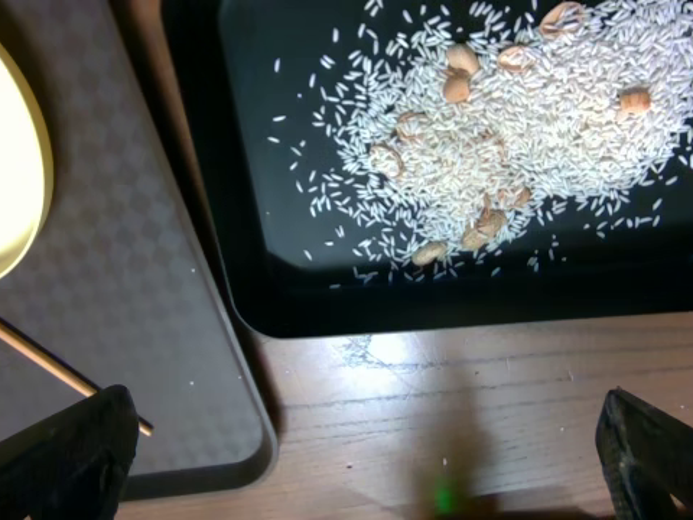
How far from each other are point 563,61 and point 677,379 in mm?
207

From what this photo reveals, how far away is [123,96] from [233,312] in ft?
0.460

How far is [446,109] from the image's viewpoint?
23.7cm

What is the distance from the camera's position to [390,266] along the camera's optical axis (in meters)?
0.275

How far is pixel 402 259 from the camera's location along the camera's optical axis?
272 millimetres

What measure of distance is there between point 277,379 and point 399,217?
0.142 meters

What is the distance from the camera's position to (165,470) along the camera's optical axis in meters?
0.363

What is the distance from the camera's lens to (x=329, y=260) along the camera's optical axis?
279 mm

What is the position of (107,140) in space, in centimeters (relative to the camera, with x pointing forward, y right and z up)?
(26.9, -13.6, 6.8)

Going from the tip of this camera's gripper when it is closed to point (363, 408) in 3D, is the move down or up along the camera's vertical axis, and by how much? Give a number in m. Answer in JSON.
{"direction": "down", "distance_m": 0.067}

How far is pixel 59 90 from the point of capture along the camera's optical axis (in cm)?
26.2

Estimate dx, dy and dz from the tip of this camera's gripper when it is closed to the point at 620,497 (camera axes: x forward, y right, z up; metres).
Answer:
(-0.008, 0.049, -0.011)

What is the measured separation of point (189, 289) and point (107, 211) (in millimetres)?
67

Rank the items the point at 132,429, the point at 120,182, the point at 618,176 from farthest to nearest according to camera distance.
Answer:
the point at 120,182
the point at 618,176
the point at 132,429

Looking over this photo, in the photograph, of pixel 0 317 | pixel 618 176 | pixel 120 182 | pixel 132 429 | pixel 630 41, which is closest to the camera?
pixel 132 429

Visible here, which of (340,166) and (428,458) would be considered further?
(428,458)

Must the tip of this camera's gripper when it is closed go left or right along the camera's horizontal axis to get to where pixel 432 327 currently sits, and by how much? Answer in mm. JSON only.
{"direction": "right", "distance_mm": 44}

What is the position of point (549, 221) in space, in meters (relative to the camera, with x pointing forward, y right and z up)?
(0.253, 0.111, 0.021)

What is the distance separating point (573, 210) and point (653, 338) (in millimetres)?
100

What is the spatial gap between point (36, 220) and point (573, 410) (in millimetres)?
353

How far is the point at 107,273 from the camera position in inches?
11.90

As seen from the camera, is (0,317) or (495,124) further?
(0,317)

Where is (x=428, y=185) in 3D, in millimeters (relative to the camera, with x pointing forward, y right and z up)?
(253, 44, 40)

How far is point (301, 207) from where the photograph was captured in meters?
0.269

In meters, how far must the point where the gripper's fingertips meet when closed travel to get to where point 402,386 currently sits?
0.223

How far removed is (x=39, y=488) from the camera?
69 mm
